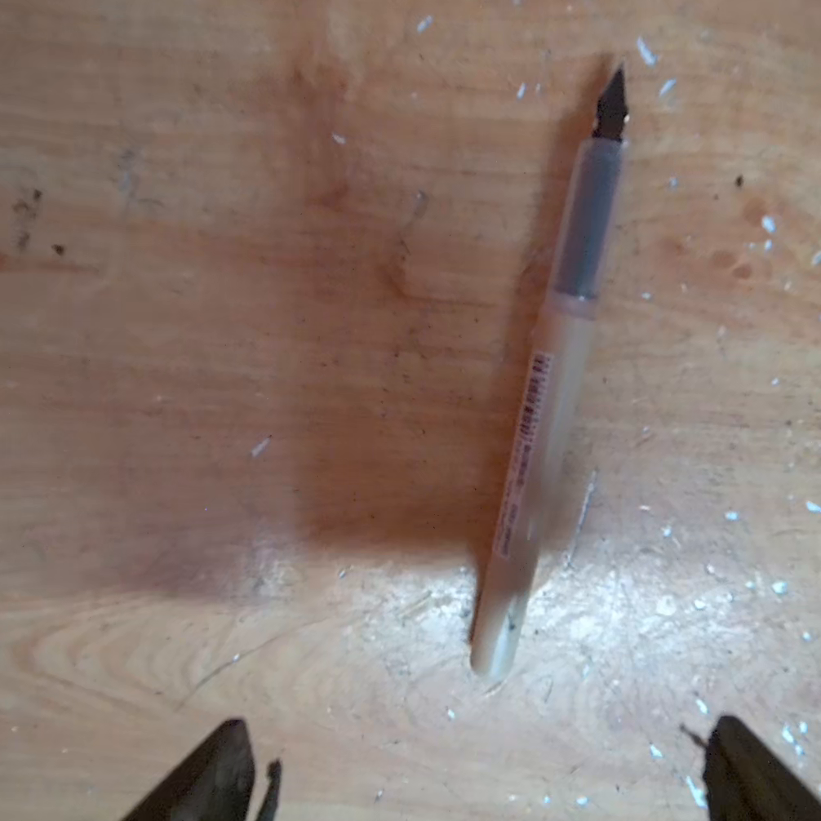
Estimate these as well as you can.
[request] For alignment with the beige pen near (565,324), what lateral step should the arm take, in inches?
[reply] right: 0.7 inches
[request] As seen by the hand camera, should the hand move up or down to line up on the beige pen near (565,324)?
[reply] up
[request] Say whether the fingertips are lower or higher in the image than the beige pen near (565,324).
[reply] lower
